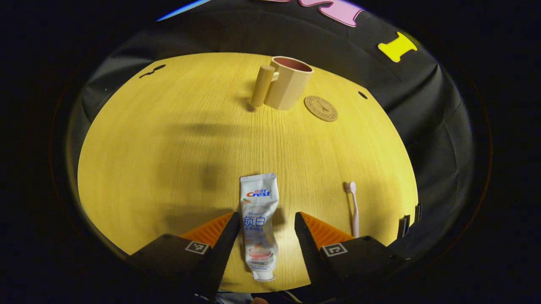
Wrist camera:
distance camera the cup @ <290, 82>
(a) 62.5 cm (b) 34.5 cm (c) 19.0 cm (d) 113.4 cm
(c)
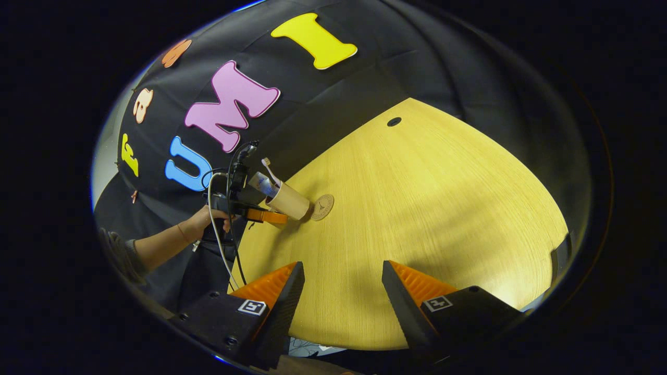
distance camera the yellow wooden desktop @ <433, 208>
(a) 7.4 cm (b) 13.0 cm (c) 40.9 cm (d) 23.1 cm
(d)
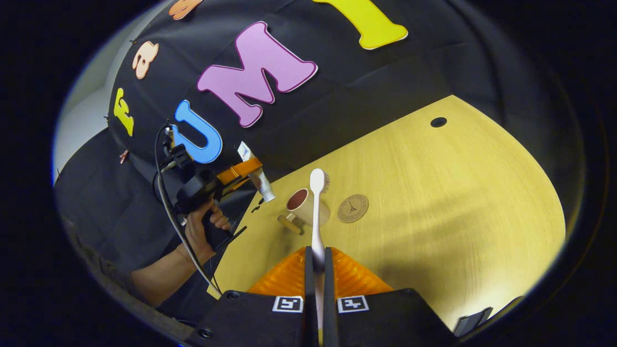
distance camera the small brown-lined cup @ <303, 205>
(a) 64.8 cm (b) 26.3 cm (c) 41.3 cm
(c)
